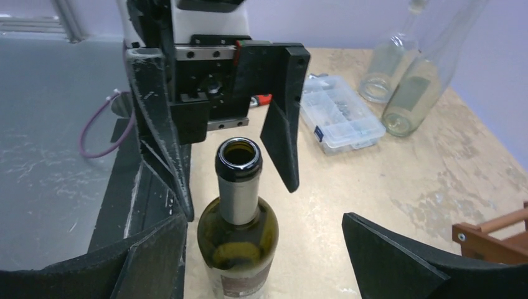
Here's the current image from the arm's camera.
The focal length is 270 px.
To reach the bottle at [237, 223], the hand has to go left.
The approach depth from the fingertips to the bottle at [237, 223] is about 0.03 m.
